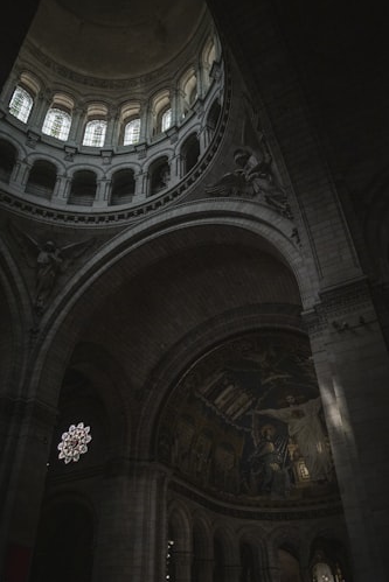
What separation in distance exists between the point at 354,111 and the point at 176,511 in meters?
16.6

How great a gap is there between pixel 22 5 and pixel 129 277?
540 inches

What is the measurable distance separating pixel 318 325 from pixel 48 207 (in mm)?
11444

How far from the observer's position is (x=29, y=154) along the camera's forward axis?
766 inches

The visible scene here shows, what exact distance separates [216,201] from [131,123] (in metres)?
9.35

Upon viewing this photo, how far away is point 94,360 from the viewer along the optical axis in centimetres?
1986

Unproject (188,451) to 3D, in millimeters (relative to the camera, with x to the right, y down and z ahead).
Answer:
(-262, 7397, 21500)

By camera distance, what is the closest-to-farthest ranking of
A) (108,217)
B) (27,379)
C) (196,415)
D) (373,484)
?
(373,484) → (27,379) → (108,217) → (196,415)

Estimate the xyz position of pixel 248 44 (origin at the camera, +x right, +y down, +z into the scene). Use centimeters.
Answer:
(137, -623, 1256)

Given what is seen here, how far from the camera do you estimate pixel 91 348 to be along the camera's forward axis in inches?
758

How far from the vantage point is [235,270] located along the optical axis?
18463 mm

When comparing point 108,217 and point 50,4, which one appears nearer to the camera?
point 108,217

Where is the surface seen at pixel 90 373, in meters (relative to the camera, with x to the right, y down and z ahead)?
(-4.35, 3.51, 19.98)

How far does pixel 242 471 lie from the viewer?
2410cm

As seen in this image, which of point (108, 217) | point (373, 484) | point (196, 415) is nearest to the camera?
point (373, 484)

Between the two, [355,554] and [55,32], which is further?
[55,32]

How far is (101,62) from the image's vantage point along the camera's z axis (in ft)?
77.5

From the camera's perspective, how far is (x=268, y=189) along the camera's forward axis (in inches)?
564

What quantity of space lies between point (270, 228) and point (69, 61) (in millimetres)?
15290

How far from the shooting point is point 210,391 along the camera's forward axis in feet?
71.9

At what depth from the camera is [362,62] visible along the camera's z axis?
12.3 meters

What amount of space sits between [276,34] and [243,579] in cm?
2261

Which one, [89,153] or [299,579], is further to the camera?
[299,579]
